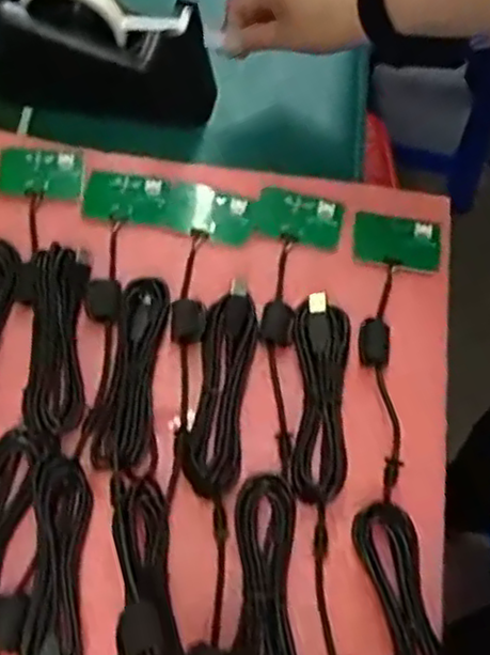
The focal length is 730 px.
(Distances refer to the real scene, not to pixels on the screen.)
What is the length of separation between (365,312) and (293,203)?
106 mm

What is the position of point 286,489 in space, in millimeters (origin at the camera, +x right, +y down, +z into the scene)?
(27, 108, 498)

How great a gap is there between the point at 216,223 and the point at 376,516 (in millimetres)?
250

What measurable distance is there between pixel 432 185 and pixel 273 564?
1.01 meters

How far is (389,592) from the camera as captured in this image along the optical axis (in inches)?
19.17

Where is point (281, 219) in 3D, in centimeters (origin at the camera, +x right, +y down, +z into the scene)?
(2.9, -8.7, 58.4)

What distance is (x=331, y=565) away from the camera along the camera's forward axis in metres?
0.51

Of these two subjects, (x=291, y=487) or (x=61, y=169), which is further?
(x=61, y=169)

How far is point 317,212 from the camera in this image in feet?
1.93

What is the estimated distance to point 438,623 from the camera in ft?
1.66

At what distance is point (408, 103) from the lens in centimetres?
120.8

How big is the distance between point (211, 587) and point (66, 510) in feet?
0.36

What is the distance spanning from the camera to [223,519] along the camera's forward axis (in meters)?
0.50

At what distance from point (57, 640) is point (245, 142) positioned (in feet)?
1.50

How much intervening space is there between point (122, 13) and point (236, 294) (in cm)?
24.4

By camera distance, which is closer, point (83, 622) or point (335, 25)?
point (83, 622)

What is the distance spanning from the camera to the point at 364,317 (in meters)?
0.57

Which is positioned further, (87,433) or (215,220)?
(215,220)

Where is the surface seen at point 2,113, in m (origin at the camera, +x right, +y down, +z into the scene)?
(-0.228, -0.201, 0.663)

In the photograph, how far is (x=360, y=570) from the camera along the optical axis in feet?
1.68

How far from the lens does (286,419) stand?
52.9 centimetres
